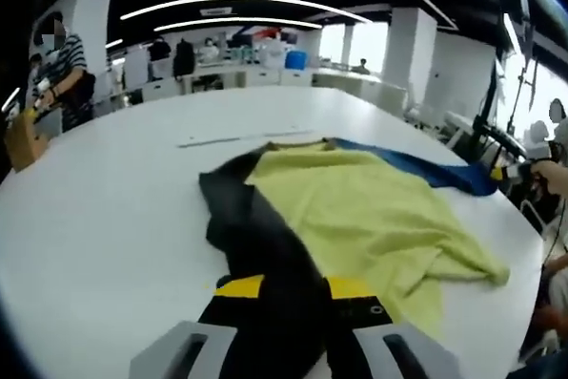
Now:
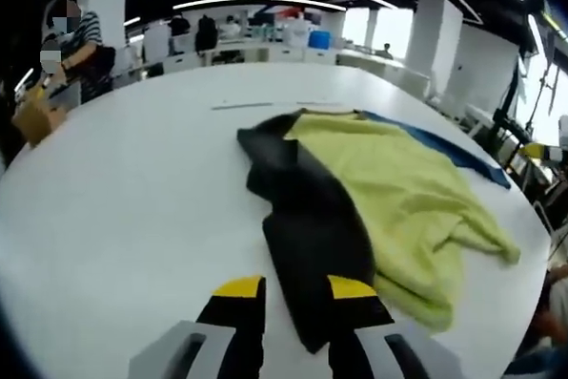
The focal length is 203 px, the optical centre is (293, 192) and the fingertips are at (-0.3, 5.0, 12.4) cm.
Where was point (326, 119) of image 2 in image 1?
[292, 154]
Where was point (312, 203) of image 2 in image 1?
[264, 262]
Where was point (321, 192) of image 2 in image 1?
[275, 246]
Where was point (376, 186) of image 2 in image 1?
[342, 229]
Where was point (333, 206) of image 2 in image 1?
[287, 261]
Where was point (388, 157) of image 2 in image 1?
[357, 191]
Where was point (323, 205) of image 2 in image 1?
[277, 261]
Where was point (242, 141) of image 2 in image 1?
[203, 187]
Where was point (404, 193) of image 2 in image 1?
[373, 234]
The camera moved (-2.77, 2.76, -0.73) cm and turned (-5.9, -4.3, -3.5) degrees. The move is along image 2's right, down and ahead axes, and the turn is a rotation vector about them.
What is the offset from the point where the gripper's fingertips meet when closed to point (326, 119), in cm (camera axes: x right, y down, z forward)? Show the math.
In image 1: (292, 154)
Lens distortion: too large to triangulate
Estimated depth ≈ 29.8 cm
Right of the camera ≈ 5.1 cm
Down from the camera ≈ -11.2 cm
Offset = (right, down, depth) − fingertips = (5.1, -11.2, 29.8) − (-0.3, 5.0, 12.4) = (5.4, -16.2, 17.4) cm
Between the fingers? no
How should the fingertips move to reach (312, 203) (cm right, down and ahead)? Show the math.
In image 1: (264, 262)
Lens distortion: small
Corrected for the turn = (264, 262) rotated by (5.9, 4.3, 3.5) degrees = (277, 238)
Disparity in x = 277 − 312 = -35 px
Pixels from centre = 277 − 293 = -16 px
Depth = (focal length × move right − pixels from centre × move ahead) / disparity = (203 × (-2.77) − (-16) × (-0.73)) / (-35) = (-562.31 − 11.68) / (-35) = -573.99 / (-35) = 16.4 cm
Right of the camera = (x − centre x) × depth / focal length = (312 − 293) × 16.4 / 203 = 1.5 cm
Down from the camera = (y − centre y) × depth / focal length = (203 − 192) × 16.4 / 203 = 0.9 cm
Offset = (right, down, depth) − fingertips = (1.5, 0.9, 16.4) − (-0.3, 5.0, 12.4) = (1.8, -4.1, 4.0) cm
Between the fingers? no
